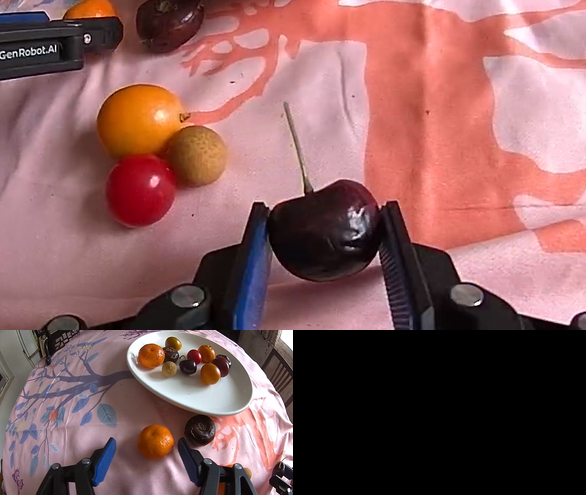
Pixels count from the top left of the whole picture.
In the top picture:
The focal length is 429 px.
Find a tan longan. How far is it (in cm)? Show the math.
Location: (197, 155)
Endpoints: (182, 129), (214, 182)
Size in the image = sqrt((214 - 182)^2 + (182 - 129)^2) = 62 px
Physical size: about 2.5 cm
Distance = focal length * physical size / size in the image = 429 * 2.5 / 62 = 17.3 cm
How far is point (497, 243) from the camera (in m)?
0.12
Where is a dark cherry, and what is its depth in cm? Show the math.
Location: (325, 230)
Endpoints: (320, 188), (331, 280)
Size in the image = sqrt((331 - 320)^2 + (280 - 188)^2) = 93 px
Physical size: about 2.5 cm
Distance = focal length * physical size / size in the image = 429 * 2.5 / 93 = 11.5 cm
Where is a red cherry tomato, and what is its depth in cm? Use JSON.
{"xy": [140, 188], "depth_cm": 15.2}
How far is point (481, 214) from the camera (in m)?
0.15
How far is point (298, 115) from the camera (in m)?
0.19
